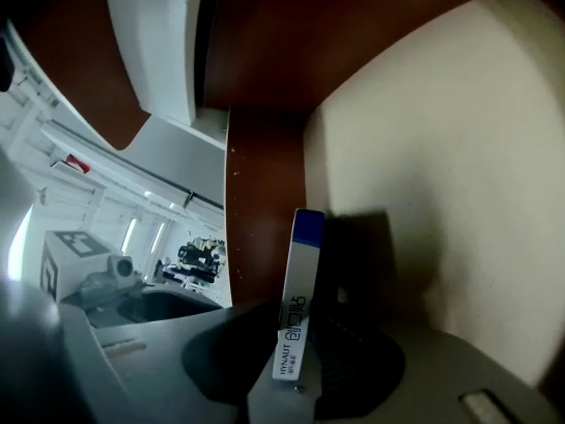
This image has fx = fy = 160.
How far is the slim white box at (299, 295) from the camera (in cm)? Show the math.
True size ≈ 2.0 cm
Edge pixels: (283, 293), (312, 298)
Apparent size = √((312 - 283)² + (298 - 293)²) = 29 px
Distance from the camera = focal length · true size / apparent size = 160 · 2.0 / 29 = 11.0 cm
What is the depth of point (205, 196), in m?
0.471
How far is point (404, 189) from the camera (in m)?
0.094
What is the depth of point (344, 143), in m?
0.139
